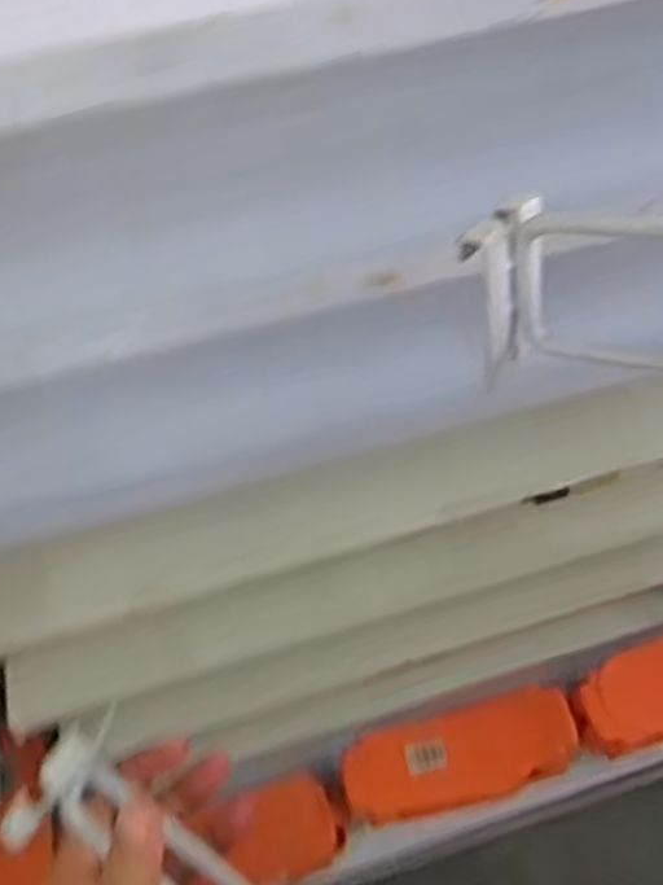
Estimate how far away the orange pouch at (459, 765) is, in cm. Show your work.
Opposite edges: (345, 793), (576, 724)
True size: about 32.2 cm
Size in pixels = sqrt((576 - 345)^2 + (793 - 724)^2) = 241 px
Focal length: about 960 px
Distance = focal length * true size / size in pixels = 960 * 32.2 / 241 = 128.3 cm
